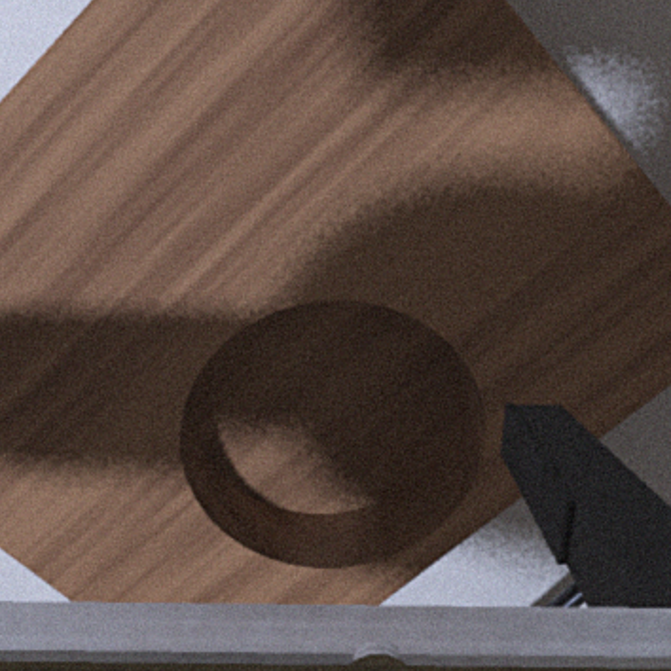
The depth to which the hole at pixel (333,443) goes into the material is 1.7 centimetres.
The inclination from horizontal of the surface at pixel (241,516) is 90°.
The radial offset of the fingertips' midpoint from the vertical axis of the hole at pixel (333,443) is 2.5 centimetres.
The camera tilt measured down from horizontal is 66°.
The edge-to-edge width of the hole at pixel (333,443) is 5.1 centimetres.
